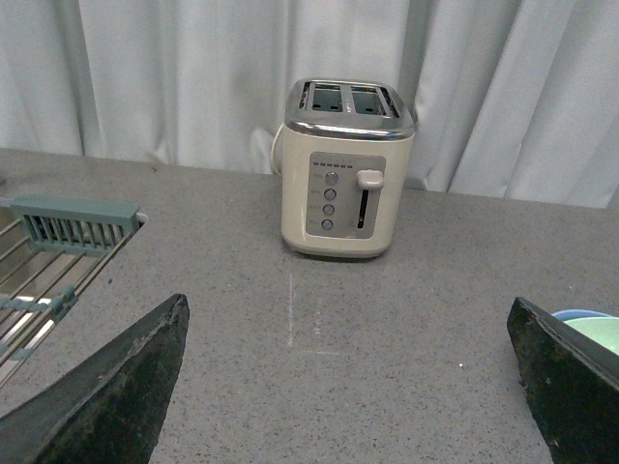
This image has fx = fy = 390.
spatial distance the teal holder located at [68, 227] to the point at [434, 74] (centimeters): 61.2
the point at [407, 310]-the teal holder located at [68, 227] closer to camera: point at [407, 310]
the point at [110, 318] depth (from camera) (centimeters): 40.8
camera distance difference the point at [434, 74] vs the point at [333, 443] (centimeters): 26.8
the point at [516, 307] range from camera (centimeters): 9.5
